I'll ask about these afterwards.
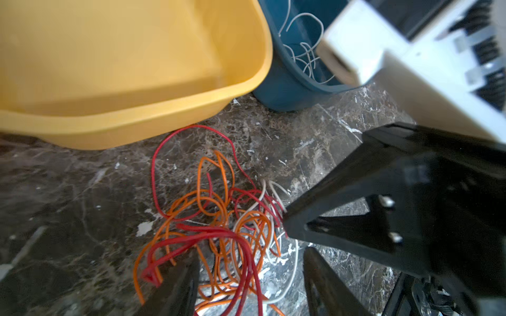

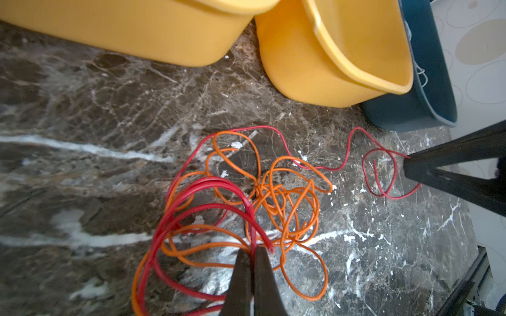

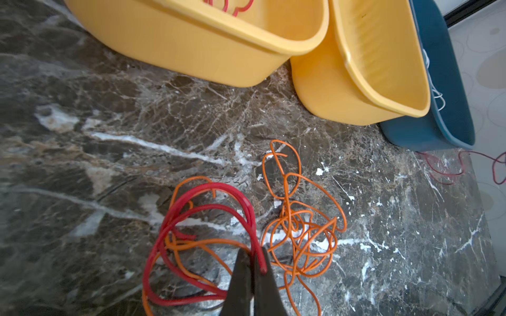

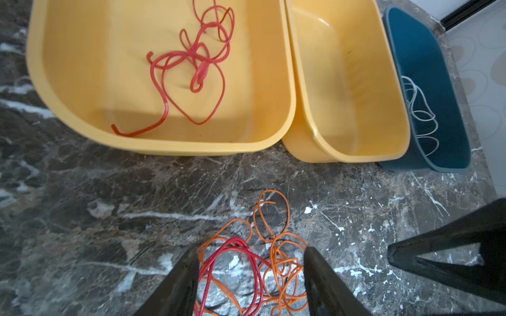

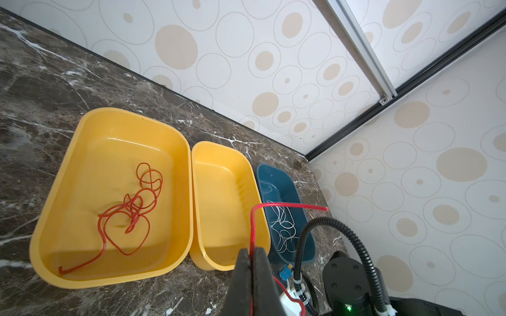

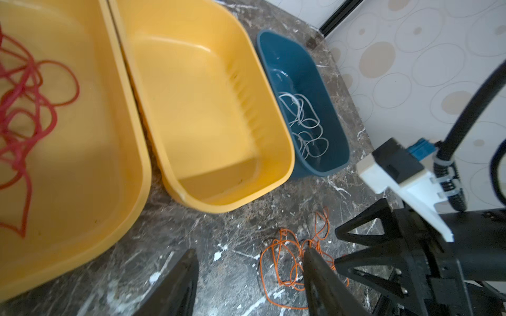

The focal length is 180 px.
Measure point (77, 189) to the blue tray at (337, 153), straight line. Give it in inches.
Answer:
They're about 14.6 in apart.
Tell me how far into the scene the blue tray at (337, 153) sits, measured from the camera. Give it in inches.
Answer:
It's about 13.5 in away.
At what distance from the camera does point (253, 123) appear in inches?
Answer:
I'd estimate 10.7 in.
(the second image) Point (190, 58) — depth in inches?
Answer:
It's 4.3 in away.
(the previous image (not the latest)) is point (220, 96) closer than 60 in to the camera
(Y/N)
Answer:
Y
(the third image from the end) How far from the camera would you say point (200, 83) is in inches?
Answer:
I'd say 7.3 in.
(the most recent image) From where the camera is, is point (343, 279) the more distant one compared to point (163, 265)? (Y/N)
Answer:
Y
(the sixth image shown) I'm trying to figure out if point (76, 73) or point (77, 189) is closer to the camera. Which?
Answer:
Point (77, 189), by the look of it.
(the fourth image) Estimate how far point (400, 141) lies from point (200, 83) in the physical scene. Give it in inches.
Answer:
approx 9.4 in
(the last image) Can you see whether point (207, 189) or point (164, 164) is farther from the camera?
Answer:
Point (207, 189) is deeper.
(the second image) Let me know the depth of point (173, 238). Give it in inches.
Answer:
Somewhere near 4.1 in.
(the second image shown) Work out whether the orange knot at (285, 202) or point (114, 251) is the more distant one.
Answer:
My answer is the orange knot at (285, 202).
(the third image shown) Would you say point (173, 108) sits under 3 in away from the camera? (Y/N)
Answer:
N
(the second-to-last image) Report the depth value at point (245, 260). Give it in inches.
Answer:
3.2 in, roughly.
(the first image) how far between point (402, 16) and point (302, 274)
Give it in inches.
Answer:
Estimated: 7.6 in.
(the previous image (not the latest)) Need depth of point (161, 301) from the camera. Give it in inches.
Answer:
I'd say 10.1 in.
